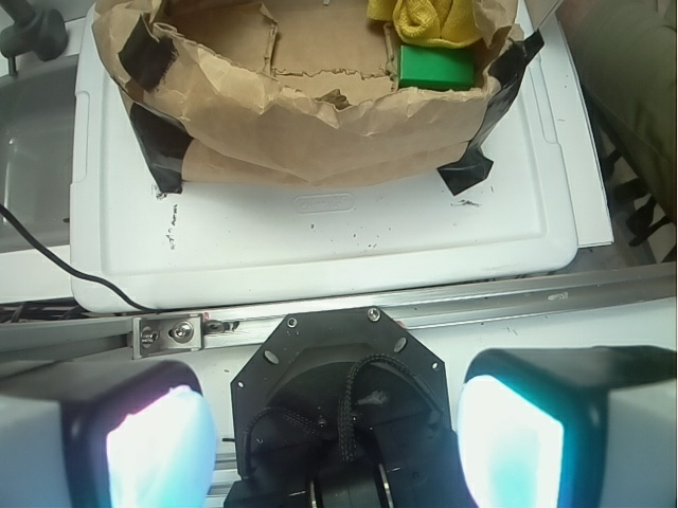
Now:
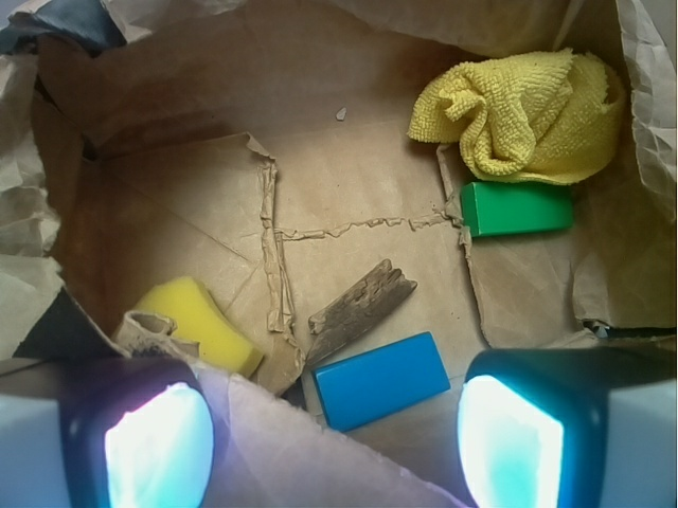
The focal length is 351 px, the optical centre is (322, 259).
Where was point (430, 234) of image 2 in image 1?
[374, 83]
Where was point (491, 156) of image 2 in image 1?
[409, 23]
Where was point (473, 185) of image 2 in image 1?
[401, 47]
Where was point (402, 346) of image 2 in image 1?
hidden
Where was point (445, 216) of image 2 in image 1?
[385, 71]
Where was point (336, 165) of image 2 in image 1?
[318, 33]
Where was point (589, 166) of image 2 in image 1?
[474, 33]
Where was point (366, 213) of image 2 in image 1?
[332, 64]
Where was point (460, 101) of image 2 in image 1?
out of view
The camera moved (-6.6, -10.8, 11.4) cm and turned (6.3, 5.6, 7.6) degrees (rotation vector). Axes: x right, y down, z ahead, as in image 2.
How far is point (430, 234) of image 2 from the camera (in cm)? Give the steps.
Same point in image 1: (374, 83)
Lens distortion: small
With the camera's turn undone = (374, 83) rotated by (-6.3, -5.6, -7.6) degrees = (318, 127)
Shift in x = 318 - 430 = -112 px
Pixels from centre = 318 - 322 = -4 px
Depth = (focal length * move right - pixels from centre * move ahead) / shift = (351 * (-6.6) - (-4) * 11.4) / (-112) = (-2316.6 - (-45.6)) / (-112) = -2271 / (-112) = 20.3 cm
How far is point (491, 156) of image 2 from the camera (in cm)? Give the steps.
Same point in image 1: (409, 23)
Lens distortion: too large to triangulate
Estimated depth: about 17.4 cm
